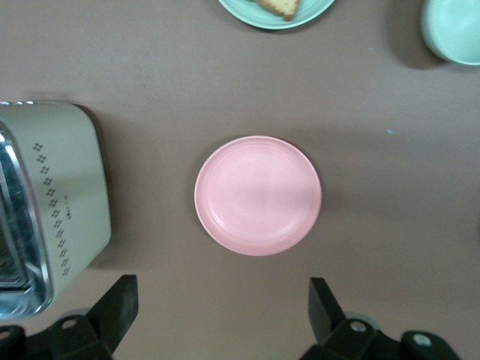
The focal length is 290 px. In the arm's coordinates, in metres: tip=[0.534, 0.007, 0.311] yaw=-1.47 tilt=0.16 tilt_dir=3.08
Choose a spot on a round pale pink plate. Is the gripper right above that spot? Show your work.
Round pale pink plate: at (259, 190)
Spot straight below the gripper: (240, 173)
Gap right in the picture: about 0.030 m
Gap up in the picture: about -0.030 m
Picture right, in the arm's axes = (cos(yaw), sin(yaw)) = (cos(-1.47), sin(-1.47)) = (0.101, -0.995)
Picture up, in the arm's axes = (-sin(yaw), cos(yaw)) = (0.995, 0.101)
Move = gap right * picture right + gap up * picture up = 0.030 * (0.101, -0.995) + (-0.030) * (0.995, 0.101) = (-0.027, -0.033) m
New position = tip + move = (0.534, 0.007) + (-0.027, -0.033) = (0.507, -0.026) m
Distance to move = sqrt((-0.027)^2 + (-0.033)^2) = 0.043 m
Lined up (within 0.02 m)? 0.043 >= 0.02, so no
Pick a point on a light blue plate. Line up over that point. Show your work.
Light blue plate: at (265, 16)
Spot straight below the gripper: (240, 173)
Gap right in the picture: about 0.040 m
Gap up in the picture: about 0.224 m
Picture right, in the arm's axes = (cos(yaw), sin(yaw)) = (cos(-1.47), sin(-1.47)) = (0.101, -0.995)
Picture up, in the arm's axes = (-sin(yaw), cos(yaw)) = (0.995, 0.101)
Move = gap right * picture right + gap up * picture up = 0.040 * (0.101, -0.995) + 0.224 * (0.995, 0.101) = (0.227, -0.017) m
New position = tip + move = (0.534, 0.007) + (0.227, -0.017) = (0.761, -0.010) m
Distance to move = sqrt(0.227^2 + (-0.017)^2) = 0.228 m
Lined up before moving (within 0.02 m)? 0.228 >= 0.02, so no
